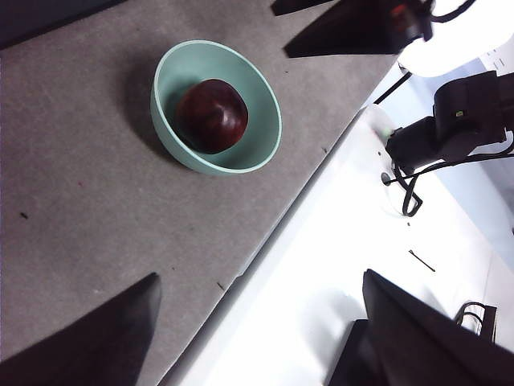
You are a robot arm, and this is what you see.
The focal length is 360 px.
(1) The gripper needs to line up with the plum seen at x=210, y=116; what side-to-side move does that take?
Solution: 44 millimetres to the left.
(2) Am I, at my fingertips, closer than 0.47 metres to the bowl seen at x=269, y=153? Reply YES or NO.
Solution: YES.
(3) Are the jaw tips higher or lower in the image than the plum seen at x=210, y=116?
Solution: Lower.
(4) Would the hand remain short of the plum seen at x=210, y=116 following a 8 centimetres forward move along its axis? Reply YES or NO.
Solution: YES.
